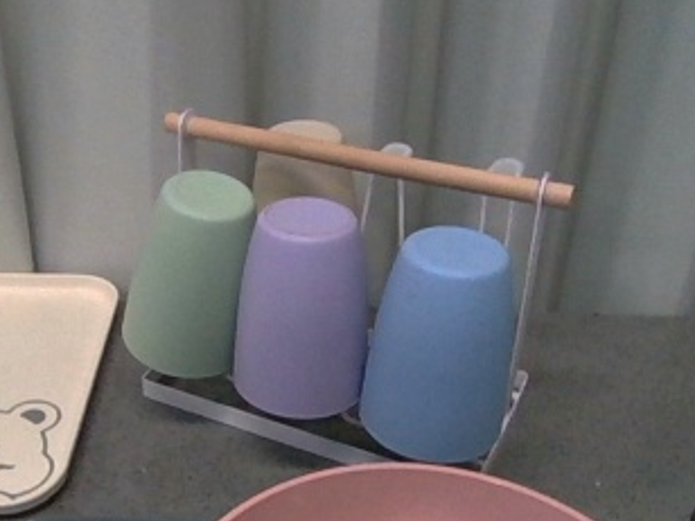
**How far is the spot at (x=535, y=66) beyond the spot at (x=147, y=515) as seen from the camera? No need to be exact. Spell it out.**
Sixteen centimetres.

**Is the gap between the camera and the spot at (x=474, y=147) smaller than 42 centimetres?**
No.

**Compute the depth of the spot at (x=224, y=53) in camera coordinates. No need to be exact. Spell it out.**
Sixty-four centimetres.

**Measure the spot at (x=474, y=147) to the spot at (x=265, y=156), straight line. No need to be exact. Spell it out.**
Nineteen centimetres.

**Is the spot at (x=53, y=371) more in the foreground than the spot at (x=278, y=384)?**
No.

